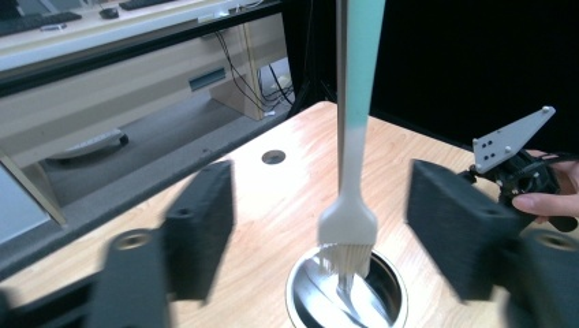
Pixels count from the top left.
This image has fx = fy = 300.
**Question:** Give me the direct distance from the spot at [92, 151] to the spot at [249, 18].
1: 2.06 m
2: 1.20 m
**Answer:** 2

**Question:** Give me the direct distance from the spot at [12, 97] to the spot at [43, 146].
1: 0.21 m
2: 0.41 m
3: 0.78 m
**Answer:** 1

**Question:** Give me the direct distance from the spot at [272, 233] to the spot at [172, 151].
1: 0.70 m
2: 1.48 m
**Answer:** 2

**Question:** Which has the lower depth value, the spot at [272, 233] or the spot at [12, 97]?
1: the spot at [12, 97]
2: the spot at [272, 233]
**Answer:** 2

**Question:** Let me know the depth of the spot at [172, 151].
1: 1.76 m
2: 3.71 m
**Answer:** 1

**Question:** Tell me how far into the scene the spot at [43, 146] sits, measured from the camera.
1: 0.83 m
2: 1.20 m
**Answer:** 2

